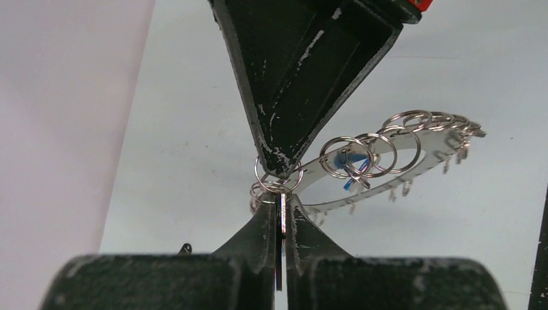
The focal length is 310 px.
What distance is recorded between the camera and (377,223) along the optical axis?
0.360 meters

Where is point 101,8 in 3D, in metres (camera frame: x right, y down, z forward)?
(-0.330, -0.282, 0.602)

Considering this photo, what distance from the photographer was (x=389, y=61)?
0.382m

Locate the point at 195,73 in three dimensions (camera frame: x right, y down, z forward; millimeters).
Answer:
(-145, -150, 575)

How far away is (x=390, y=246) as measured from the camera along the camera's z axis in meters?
0.349

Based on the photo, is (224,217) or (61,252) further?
(61,252)

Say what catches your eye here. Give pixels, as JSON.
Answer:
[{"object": "blue key", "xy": [347, 162]}, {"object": "keyring", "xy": [428, 151]}]

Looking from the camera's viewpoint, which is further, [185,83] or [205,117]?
[185,83]

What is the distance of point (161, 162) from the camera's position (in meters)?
0.589

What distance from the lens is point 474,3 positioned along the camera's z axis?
34.0cm

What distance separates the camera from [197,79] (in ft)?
1.869

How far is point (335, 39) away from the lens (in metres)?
0.114

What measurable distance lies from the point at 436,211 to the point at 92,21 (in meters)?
0.663

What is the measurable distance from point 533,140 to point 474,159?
0.054m

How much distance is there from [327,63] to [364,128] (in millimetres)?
284

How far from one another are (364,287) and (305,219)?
74 millimetres

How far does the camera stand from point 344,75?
0.121 m
